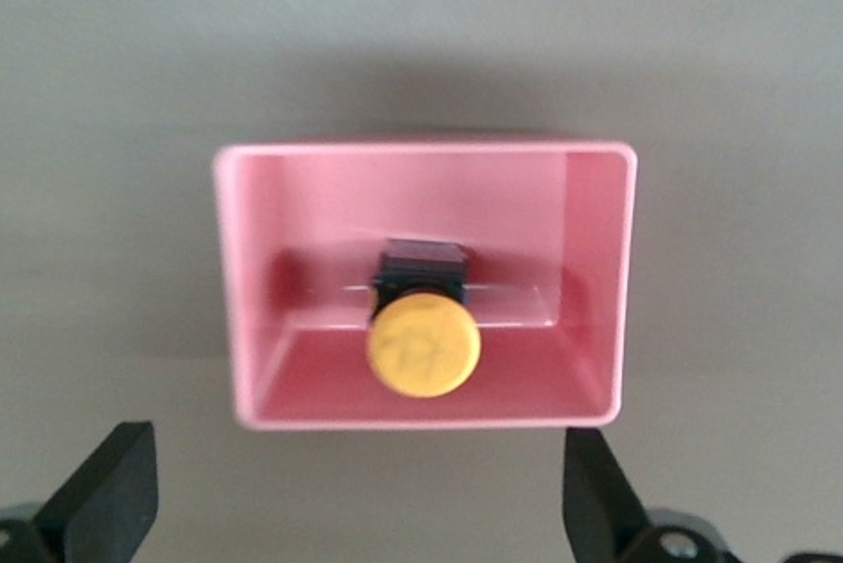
Where does the pink box at pixel <243, 299> sit, left or right, with respect to the gripper?
left

Is the gripper more to the left than the yellow button at pixel <421, 344> is?
yes

Quick check: fingertips to the pink box at pixel <243, 299>, along the approach axis, how far? Roughly is fine.
9 centimetres

tcp to the yellow button at pixel <421, 344> along the approach axis, how far
Roughly is fine.
8 centimetres

